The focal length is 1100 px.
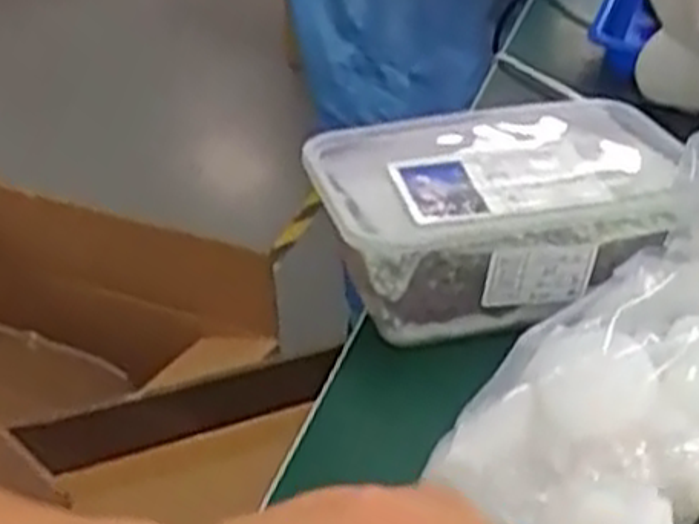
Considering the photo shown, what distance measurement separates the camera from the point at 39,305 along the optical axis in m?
1.465

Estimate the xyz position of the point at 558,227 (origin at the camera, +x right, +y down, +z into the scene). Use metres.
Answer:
(0.091, -0.015, 0.476)

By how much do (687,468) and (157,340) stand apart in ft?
3.597

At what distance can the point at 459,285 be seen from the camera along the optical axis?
494mm

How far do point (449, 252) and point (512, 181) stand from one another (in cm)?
4.5

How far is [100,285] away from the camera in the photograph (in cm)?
138.5

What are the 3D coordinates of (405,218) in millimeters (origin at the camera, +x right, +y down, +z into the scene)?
(24, -18, 473)

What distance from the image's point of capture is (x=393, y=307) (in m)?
0.484

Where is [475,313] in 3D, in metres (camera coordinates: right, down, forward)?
(0.056, 0.023, 0.489)

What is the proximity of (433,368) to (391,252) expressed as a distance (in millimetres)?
66

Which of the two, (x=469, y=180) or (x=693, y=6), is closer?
(x=469, y=180)

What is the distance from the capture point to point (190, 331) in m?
1.317

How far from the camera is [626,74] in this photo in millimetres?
785

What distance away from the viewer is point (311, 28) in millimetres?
1497

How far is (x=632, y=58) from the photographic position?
0.767 meters

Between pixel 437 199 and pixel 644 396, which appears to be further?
pixel 437 199

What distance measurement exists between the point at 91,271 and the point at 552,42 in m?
0.686

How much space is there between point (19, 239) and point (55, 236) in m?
0.067

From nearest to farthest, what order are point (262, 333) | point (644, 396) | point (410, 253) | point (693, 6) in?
1. point (644, 396)
2. point (410, 253)
3. point (693, 6)
4. point (262, 333)

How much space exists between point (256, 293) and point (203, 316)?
8.5 cm

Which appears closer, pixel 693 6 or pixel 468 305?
pixel 468 305

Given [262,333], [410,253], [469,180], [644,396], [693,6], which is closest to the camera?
[644,396]

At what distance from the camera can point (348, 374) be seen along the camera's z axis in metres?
0.530
